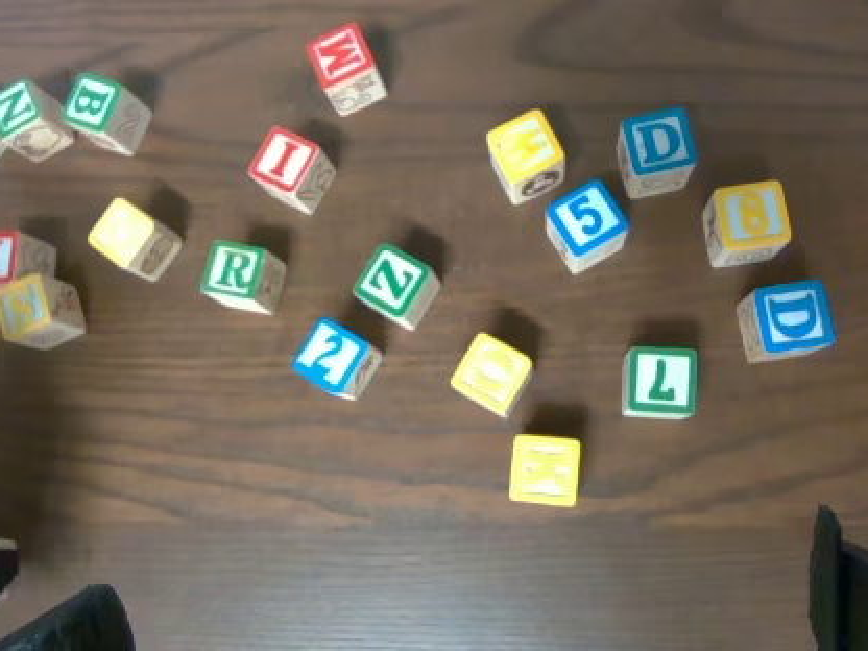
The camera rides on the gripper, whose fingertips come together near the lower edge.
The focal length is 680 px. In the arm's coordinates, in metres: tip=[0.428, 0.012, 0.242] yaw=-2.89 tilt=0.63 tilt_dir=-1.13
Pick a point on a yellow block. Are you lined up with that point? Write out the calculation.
Yellow block: at (545, 457)
Spot straight below the gripper: (518, 534)
Offset right in the image ≈ 0.014 m
Offset up in the image ≈ 0.036 m
Image right, in the arm's axes = (cos(yaw), sin(yaw)) = (cos(-2.89), sin(-2.89)) = (-0.969, -0.249)
Image up, in the arm's axes = (-sin(yaw), cos(yaw)) = (0.249, -0.969)
Move = offset right × image right + offset up × image up = 0.014 × (-0.969, -0.249) + 0.036 × (0.249, -0.969) = (-0.005, -0.038) m
Target = tip + move = (0.428, 0.012) + (-0.005, -0.038) = (0.423, -0.026) m
Length of the move = √((-0.005)² + (-0.038)²) = 0.038 m
Lined up (within 0.02 m)? 0.038 ≥ 0.02, so no
